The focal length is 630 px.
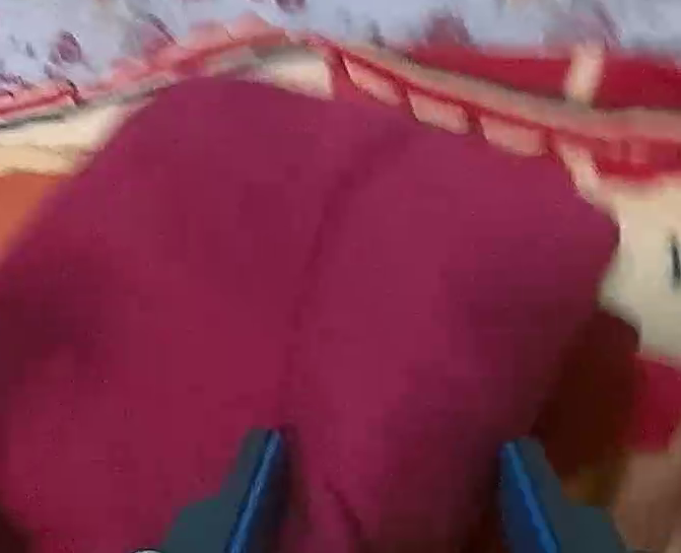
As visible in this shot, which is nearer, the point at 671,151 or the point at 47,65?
the point at 671,151

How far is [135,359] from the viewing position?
154mm

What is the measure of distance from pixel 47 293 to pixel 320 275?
0.287 ft

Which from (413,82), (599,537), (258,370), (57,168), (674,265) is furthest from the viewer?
(57,168)

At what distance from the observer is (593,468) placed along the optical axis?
163 millimetres

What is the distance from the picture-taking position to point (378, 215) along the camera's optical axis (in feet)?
0.53

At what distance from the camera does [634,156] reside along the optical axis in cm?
25.9

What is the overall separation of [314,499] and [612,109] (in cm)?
23.6

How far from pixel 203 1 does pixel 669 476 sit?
33.7cm

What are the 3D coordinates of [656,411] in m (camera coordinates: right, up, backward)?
(0.098, -0.042, -0.172)

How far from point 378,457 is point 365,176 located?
0.08 metres

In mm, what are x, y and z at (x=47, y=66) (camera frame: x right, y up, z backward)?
(-213, 151, -395)

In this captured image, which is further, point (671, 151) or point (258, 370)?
point (671, 151)

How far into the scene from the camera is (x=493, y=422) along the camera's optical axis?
0.409 ft

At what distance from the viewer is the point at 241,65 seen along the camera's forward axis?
1.120ft

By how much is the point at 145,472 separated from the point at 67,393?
0.04m

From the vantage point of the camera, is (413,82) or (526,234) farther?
(413,82)

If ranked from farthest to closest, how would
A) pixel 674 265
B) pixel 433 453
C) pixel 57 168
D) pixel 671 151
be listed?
pixel 57 168 → pixel 671 151 → pixel 674 265 → pixel 433 453

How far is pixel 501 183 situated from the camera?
0.534ft

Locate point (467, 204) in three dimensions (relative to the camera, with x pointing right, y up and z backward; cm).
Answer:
(3.2, 1.9, -15.7)

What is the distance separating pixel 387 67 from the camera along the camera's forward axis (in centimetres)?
30.4

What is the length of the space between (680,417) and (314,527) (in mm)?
125

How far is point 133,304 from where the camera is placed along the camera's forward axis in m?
0.16
